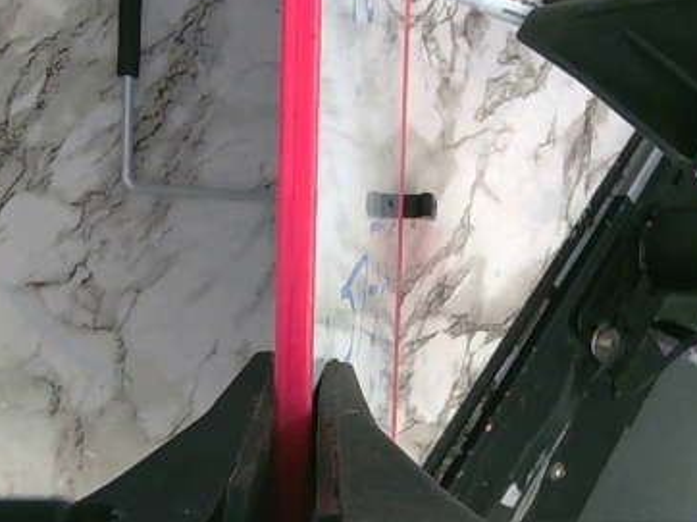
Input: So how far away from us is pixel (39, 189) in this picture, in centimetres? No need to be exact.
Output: I'd say 32 cm.
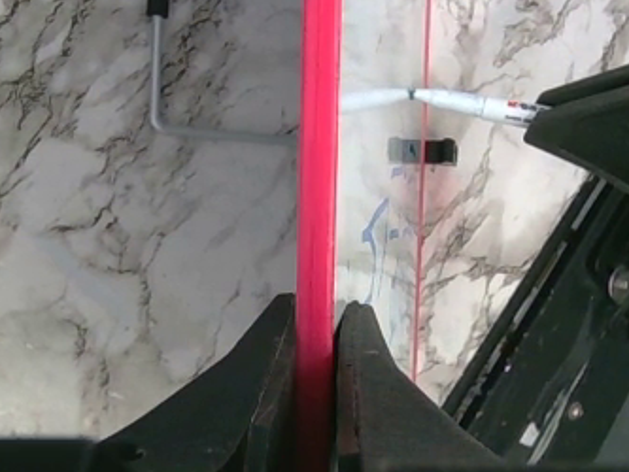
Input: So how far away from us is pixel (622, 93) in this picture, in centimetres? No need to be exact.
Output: I'd say 26 cm.
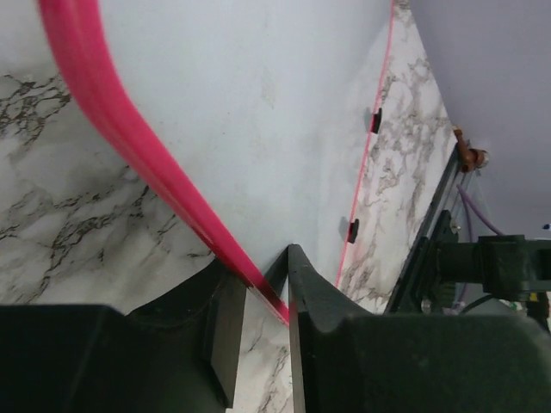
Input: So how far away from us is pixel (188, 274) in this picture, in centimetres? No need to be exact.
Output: I'd say 25 cm.
